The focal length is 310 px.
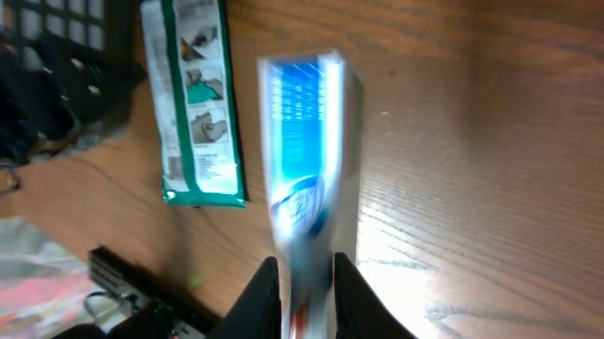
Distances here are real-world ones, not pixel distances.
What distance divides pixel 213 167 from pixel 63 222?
456 mm

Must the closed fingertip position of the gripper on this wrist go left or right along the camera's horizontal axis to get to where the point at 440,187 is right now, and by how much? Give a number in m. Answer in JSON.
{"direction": "right", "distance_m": 0.121}

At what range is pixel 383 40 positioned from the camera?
0.863 ft

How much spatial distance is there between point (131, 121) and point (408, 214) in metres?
0.397

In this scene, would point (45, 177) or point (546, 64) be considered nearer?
point (546, 64)

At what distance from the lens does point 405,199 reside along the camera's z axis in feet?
0.911

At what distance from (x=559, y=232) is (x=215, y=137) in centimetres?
32.6

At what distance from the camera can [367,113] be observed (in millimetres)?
280

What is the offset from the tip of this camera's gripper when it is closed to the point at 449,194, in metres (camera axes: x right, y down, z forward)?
(0.128, -0.013, 0.165)

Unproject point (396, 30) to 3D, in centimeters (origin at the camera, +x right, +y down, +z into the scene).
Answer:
(8.2, -11.6, 25.7)

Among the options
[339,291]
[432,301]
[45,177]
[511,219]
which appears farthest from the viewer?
[45,177]

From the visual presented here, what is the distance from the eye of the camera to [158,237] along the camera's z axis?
1.523 ft

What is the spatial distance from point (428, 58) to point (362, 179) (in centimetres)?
11.9

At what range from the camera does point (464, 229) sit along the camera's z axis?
0.258 metres

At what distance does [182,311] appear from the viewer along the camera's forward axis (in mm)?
443

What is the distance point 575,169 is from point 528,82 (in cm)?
7.1

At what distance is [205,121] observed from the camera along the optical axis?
35.2cm

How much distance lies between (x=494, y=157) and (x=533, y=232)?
64 mm

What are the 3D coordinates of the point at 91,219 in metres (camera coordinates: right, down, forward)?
(-0.377, 0.094, 0.550)

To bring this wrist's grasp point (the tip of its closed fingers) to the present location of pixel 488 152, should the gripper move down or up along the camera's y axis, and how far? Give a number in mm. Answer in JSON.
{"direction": "up", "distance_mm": 48}

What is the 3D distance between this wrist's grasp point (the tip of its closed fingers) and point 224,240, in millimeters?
323

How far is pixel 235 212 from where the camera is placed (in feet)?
1.245

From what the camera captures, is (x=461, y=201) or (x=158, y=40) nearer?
(x=461, y=201)

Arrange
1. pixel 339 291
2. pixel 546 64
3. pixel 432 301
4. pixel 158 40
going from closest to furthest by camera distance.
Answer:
pixel 339 291 → pixel 546 64 → pixel 432 301 → pixel 158 40

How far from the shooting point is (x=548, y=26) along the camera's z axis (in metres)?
0.210

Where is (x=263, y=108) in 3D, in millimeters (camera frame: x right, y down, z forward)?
(-38, -65, 332)
